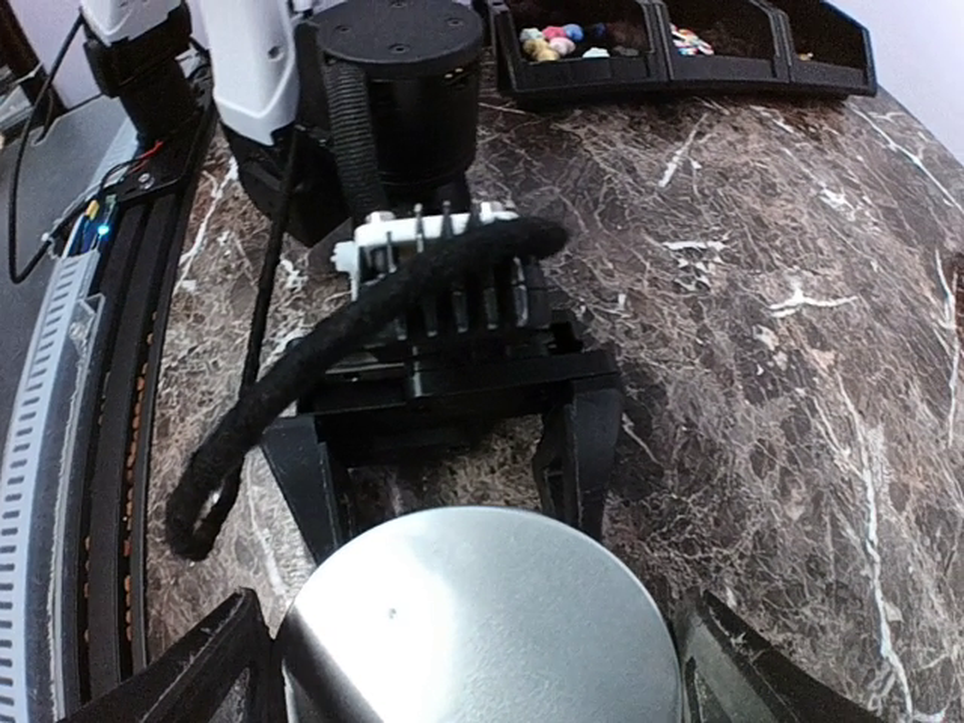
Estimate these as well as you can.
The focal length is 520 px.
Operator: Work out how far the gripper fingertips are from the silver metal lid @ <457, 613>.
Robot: 0.2 inches
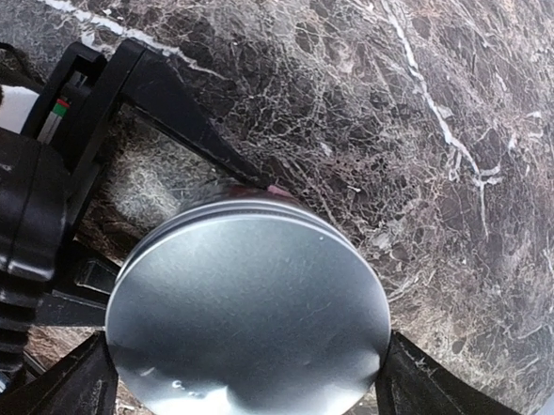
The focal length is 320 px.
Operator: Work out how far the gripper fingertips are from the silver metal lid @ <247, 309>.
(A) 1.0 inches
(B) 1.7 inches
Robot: A
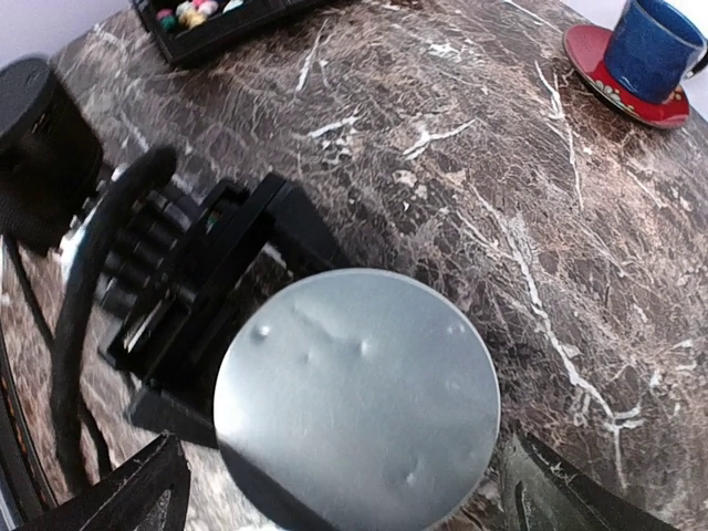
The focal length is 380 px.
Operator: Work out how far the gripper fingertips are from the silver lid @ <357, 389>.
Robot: 0.8 inches
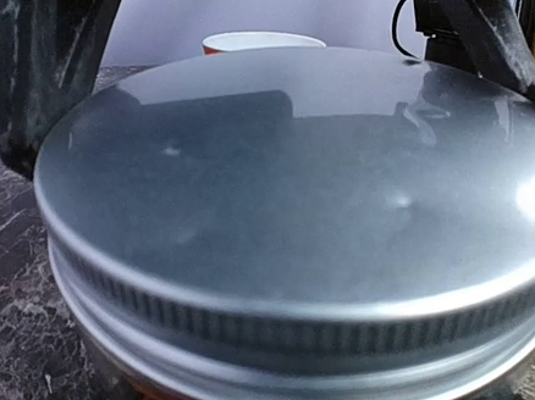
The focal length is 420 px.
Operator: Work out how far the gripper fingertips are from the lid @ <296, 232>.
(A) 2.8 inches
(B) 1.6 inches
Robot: A
